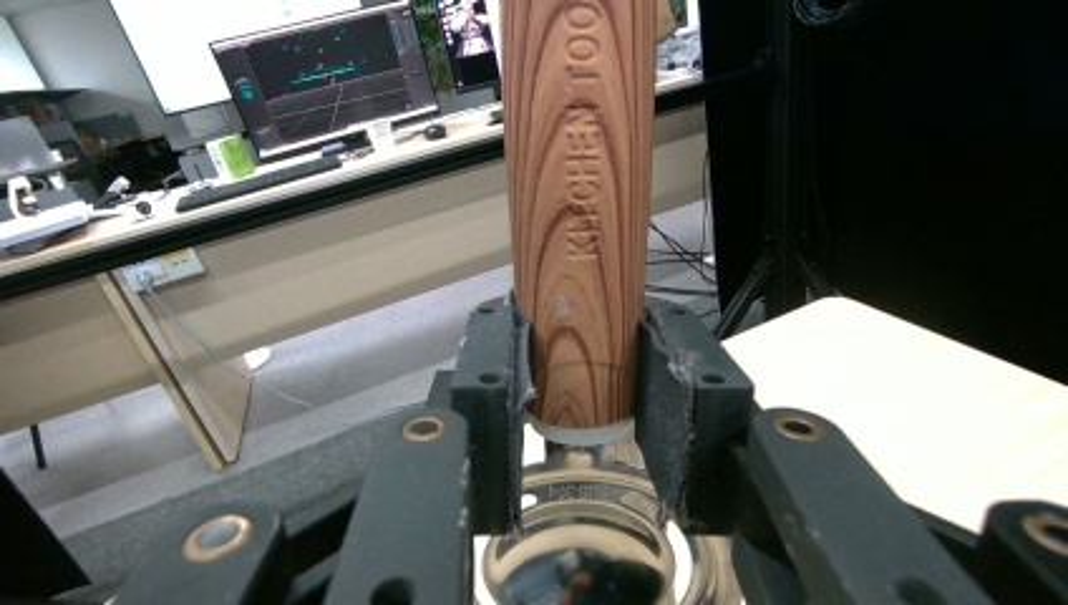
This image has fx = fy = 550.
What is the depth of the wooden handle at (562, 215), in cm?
9.3
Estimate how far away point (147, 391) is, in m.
2.126
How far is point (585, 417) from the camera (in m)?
0.102
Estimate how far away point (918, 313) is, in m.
1.280
